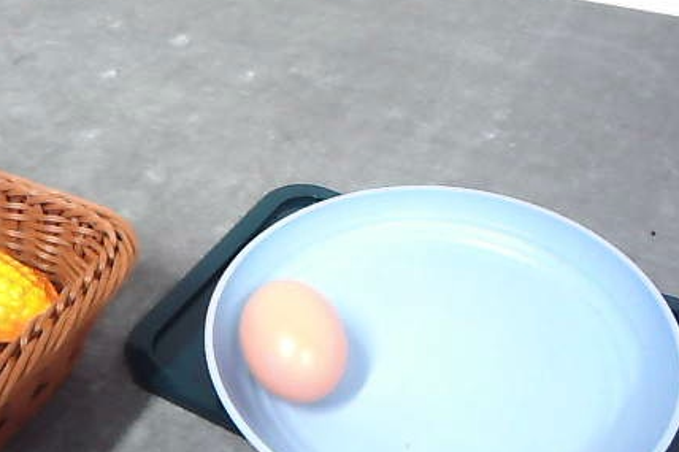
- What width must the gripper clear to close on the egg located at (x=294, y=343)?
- Best guess: 5.1 cm.
